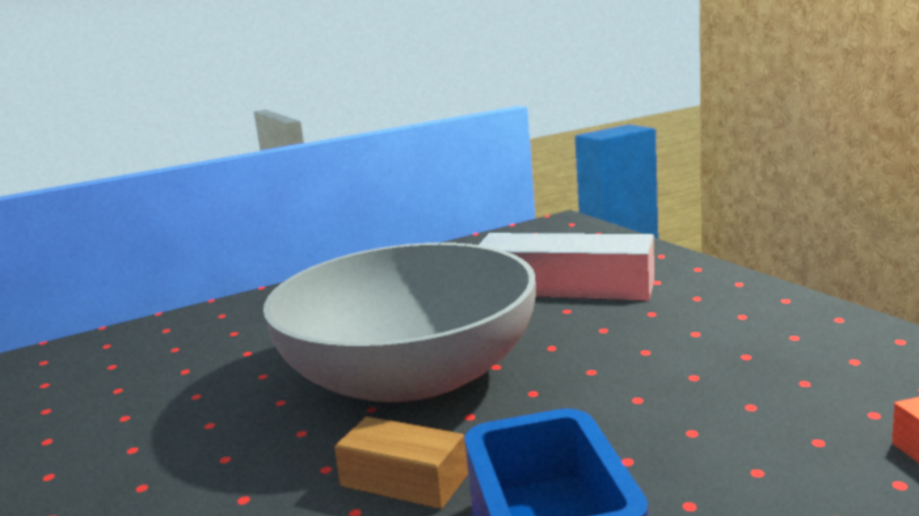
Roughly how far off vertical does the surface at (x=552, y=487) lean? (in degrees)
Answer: 89 degrees
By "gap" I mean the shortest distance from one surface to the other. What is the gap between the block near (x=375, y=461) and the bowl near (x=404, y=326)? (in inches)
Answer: 0.6 inches
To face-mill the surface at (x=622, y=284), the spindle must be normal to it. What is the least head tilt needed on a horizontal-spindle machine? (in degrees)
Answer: 0 degrees
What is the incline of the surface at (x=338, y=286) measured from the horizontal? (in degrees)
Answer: 72 degrees
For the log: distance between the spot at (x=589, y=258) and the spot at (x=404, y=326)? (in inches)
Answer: 5.8 inches
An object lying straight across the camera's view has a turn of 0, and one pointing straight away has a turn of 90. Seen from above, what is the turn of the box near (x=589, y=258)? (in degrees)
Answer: 18 degrees
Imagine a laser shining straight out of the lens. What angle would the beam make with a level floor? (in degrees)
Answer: 19 degrees
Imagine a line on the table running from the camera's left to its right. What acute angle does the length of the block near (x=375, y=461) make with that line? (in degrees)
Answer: 26 degrees
